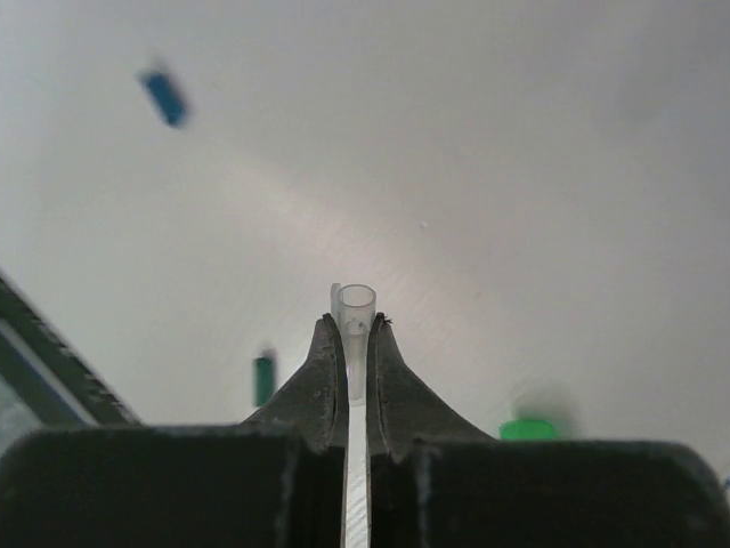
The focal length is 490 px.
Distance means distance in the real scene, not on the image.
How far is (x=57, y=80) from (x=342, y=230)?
0.220m

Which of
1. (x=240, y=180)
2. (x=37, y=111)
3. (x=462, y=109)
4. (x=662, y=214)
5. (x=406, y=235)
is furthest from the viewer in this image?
(x=37, y=111)

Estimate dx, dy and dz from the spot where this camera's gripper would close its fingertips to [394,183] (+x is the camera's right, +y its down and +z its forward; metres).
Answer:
(0.015, -0.060, 0.083)

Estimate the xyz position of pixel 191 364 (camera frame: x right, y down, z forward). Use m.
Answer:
(-0.122, 0.064, 0.345)

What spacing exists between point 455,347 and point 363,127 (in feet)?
0.381

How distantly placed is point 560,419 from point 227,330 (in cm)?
20.3

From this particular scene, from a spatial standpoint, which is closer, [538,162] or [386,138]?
[538,162]

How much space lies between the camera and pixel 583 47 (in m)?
0.181

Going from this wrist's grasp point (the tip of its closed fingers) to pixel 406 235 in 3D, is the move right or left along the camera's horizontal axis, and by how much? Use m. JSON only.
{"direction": "right", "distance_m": 0.022}

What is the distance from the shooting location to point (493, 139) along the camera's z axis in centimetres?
20.6

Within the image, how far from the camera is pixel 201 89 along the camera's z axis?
0.264 m

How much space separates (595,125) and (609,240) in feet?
0.151

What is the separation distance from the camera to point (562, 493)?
0.032m

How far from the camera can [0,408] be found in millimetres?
502

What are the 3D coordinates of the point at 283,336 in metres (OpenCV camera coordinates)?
(-0.049, 0.037, 0.297)

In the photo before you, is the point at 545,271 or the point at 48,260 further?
the point at 48,260

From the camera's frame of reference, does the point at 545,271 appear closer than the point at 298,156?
Yes

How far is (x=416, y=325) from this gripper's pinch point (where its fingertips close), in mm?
107

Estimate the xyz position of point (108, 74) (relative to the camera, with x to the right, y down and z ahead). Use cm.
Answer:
(-15.3, -11.9, 29.1)

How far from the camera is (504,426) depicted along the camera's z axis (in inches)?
9.70

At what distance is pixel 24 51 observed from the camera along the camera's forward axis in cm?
31.7

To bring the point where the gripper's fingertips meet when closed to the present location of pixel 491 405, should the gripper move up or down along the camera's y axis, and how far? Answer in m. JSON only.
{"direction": "down", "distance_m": 0.049}

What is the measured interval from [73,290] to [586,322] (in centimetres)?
36.5

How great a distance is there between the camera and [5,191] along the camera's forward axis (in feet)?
1.244

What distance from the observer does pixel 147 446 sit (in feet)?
0.110

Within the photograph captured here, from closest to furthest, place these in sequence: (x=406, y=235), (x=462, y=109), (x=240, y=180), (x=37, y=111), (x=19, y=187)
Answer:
(x=462, y=109) → (x=406, y=235) → (x=240, y=180) → (x=37, y=111) → (x=19, y=187)
